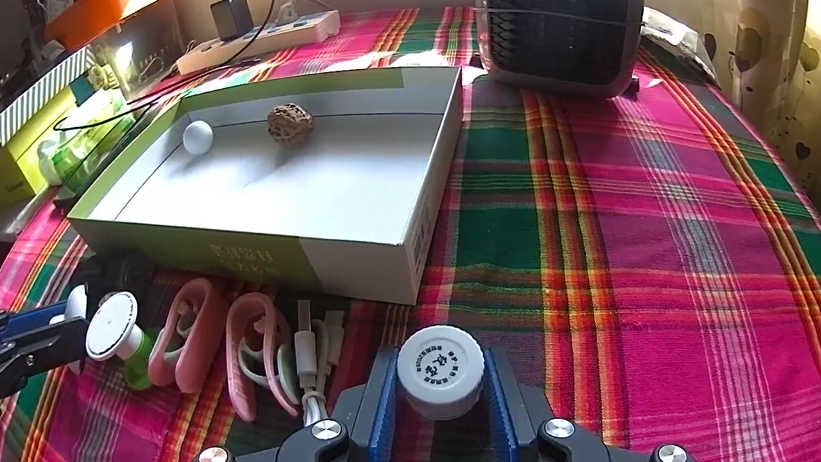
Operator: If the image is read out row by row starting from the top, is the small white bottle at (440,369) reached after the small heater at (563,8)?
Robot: yes
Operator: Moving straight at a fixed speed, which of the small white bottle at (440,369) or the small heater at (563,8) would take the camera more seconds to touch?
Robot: the small heater
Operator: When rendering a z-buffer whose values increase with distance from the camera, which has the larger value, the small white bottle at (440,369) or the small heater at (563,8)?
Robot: the small heater
